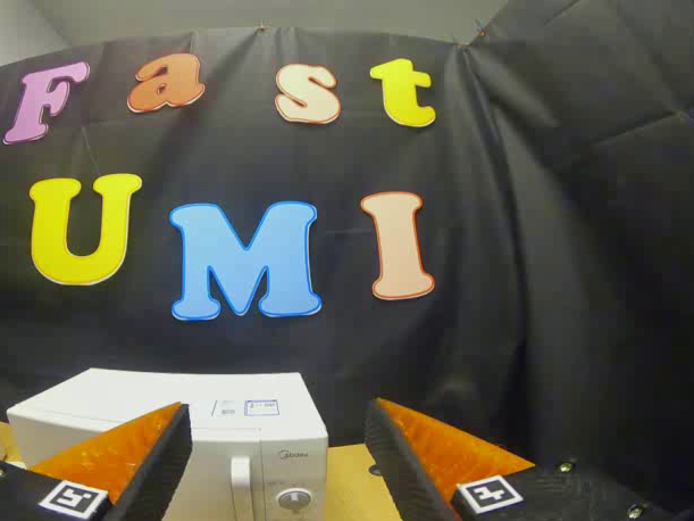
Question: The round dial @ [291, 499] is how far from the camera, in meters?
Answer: Roughly 0.332 m.

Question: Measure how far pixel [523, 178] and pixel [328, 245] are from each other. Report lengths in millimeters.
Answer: It comes to 516 mm.

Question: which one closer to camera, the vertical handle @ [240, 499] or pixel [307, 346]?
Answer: the vertical handle @ [240, 499]

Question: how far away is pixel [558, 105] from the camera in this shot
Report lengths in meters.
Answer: 0.708 m, roughly.

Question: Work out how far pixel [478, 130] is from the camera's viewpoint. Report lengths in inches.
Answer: Depth: 35.8 in.

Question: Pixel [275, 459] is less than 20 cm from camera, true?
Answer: no

